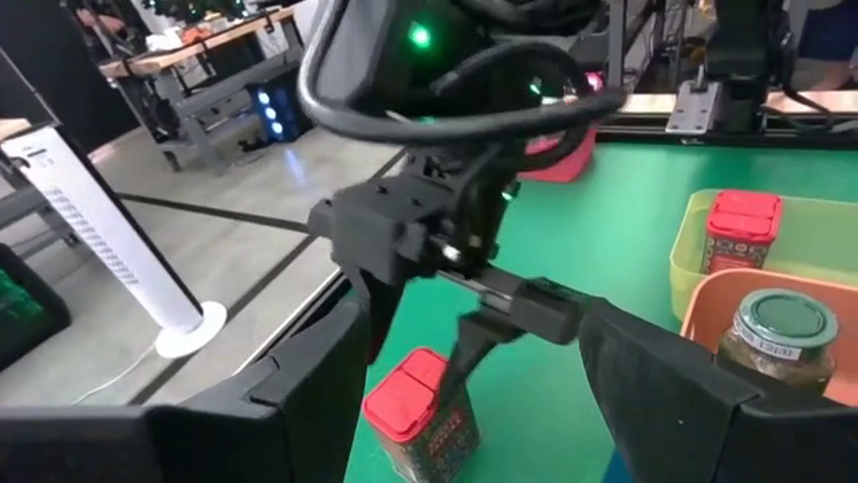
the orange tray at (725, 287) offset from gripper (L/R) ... 21.1 cm right.
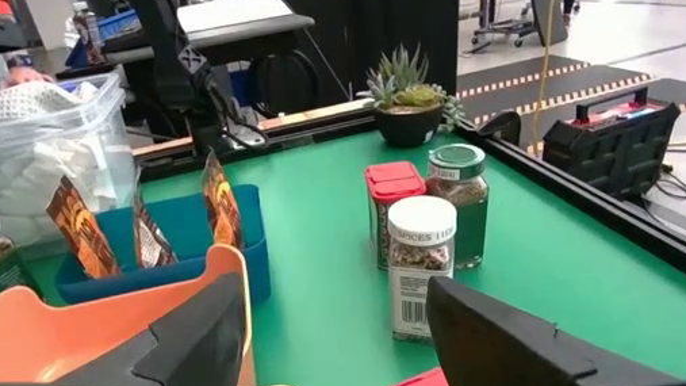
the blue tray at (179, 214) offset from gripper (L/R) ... 13.9 cm left.
